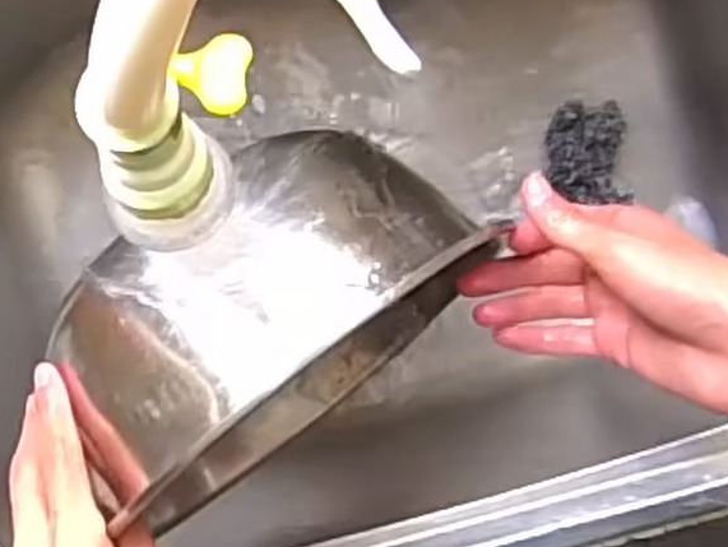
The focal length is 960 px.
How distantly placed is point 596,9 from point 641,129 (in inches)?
3.55

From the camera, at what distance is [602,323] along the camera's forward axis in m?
0.49

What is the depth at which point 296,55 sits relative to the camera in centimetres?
70.8

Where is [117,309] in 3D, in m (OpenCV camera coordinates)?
(-0.108, 0.015, 0.419)

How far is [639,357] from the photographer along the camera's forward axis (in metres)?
0.47

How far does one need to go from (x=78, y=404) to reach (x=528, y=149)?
397 millimetres

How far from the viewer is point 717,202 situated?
2.215ft

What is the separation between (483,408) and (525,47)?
260mm

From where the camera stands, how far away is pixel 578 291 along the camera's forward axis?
498mm

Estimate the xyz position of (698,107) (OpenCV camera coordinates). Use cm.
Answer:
(22.3, -11.3, 65.9)

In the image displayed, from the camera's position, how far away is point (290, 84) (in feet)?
2.33

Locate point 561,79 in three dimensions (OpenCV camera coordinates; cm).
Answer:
(14.2, -14.0, 69.7)

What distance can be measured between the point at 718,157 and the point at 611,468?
0.756 feet

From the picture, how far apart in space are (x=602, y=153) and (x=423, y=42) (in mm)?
150

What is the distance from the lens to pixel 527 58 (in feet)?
2.30

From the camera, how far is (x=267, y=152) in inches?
17.59

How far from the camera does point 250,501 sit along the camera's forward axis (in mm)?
663
